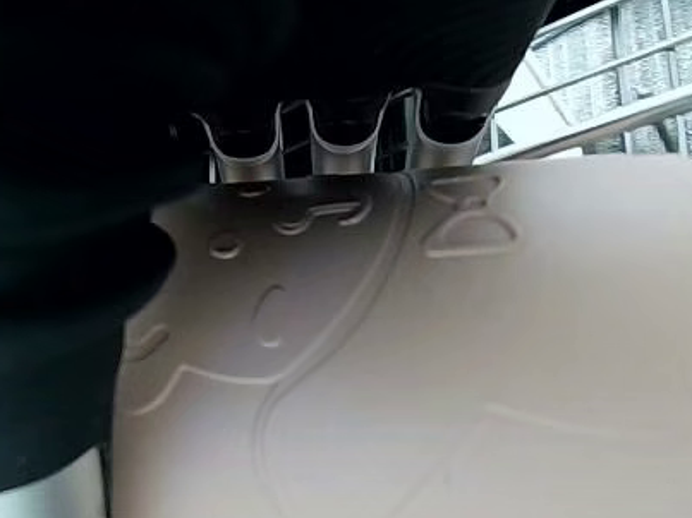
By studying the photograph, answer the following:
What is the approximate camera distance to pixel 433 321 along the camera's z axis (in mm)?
83

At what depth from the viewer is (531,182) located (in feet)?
0.315

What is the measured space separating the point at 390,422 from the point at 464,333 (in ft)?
0.057

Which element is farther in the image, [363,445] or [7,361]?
[363,445]

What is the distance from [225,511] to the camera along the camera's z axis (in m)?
0.078

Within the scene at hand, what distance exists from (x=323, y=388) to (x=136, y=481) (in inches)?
1.36

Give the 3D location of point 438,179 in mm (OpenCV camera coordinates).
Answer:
(16, -14, 101)

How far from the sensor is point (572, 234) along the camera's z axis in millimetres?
88

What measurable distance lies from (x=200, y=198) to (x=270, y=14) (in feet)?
0.140

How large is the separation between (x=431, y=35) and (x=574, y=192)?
35mm

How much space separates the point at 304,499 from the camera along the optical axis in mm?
76

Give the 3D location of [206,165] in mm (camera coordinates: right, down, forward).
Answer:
(-23, -15, 91)

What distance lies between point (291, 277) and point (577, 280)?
1.74 inches

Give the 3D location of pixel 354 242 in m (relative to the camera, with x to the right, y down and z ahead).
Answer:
(0.001, -0.003, 0.090)

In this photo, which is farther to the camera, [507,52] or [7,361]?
[507,52]

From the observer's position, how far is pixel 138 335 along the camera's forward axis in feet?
0.292

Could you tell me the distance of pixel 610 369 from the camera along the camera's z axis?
3.08 inches

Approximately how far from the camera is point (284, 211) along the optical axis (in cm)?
9.9

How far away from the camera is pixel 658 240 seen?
0.283ft

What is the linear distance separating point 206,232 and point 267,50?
0.118 feet
